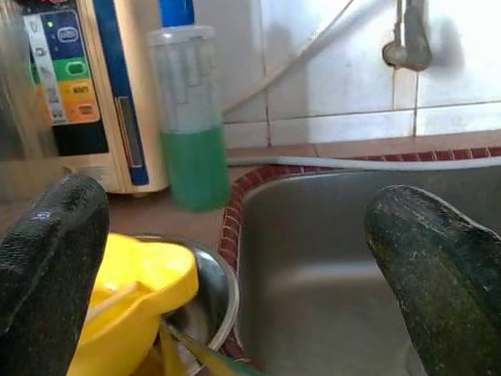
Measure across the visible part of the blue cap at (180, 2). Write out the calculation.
Physical span ≈ 2.9 cm
Edges: (159, 5), (193, 1)
Span in pixels = √((193 − 159)² + (5 − 1)²) = 34 px
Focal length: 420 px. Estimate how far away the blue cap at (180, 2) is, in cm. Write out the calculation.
Depth = focal length × physical span ÷ span in pixels = 420 × 2.9 ÷ 34 = 35.8 cm
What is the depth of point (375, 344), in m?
0.419
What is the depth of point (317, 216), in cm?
48.2
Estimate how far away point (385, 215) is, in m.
0.093
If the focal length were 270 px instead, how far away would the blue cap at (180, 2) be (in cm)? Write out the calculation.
Depth = focal length × physical span ÷ span in pixels = 270 × 2.9 ÷ 34 = 23.0 cm
